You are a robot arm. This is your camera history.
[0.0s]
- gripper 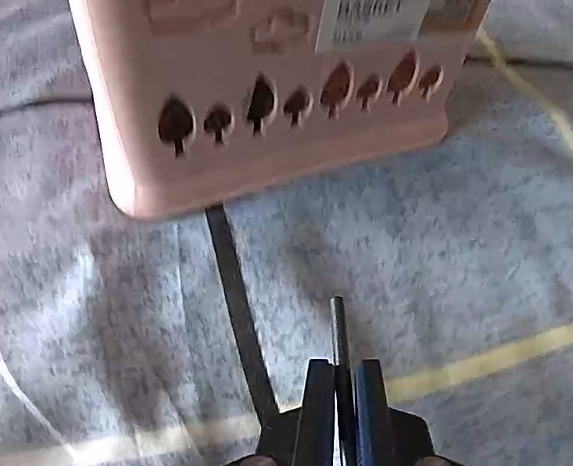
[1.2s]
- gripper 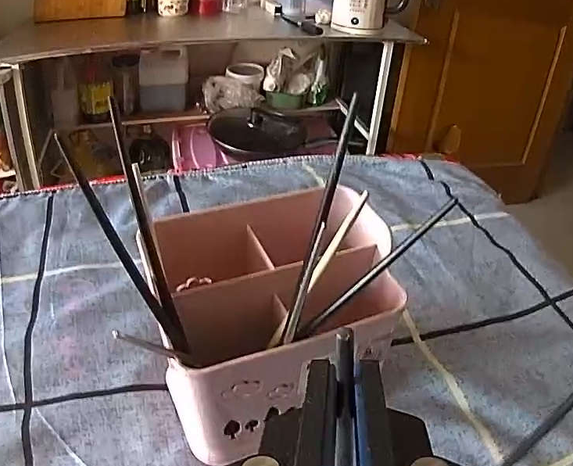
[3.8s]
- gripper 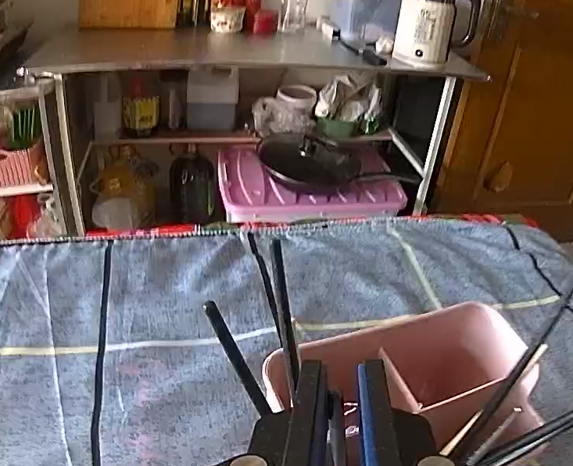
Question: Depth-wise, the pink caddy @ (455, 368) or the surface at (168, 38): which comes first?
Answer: the pink caddy @ (455, 368)

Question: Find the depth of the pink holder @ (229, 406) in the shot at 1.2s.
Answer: 27.2 centimetres

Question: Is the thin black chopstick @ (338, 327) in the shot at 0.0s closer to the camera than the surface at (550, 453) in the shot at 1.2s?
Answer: yes

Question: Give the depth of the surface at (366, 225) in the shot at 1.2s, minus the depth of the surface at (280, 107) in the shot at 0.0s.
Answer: 15.9 centimetres

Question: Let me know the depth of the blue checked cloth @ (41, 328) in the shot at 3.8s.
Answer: 40.5 centimetres

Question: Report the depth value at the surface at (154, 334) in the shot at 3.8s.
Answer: 41.3 centimetres

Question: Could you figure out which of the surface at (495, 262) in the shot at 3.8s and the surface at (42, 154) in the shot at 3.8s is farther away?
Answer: the surface at (42, 154) in the shot at 3.8s

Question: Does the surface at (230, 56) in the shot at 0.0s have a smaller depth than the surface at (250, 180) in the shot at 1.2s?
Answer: yes

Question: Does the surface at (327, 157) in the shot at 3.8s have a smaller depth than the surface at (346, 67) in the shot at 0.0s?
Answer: no

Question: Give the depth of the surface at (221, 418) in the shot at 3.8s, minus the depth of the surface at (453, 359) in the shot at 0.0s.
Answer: 20.6 centimetres

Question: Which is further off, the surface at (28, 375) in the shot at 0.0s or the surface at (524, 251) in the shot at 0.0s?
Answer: the surface at (524, 251) in the shot at 0.0s

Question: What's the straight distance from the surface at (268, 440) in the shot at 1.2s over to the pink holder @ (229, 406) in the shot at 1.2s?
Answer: 19.3 centimetres

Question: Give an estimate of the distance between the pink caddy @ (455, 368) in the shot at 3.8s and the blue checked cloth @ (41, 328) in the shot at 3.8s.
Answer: 36.0 centimetres

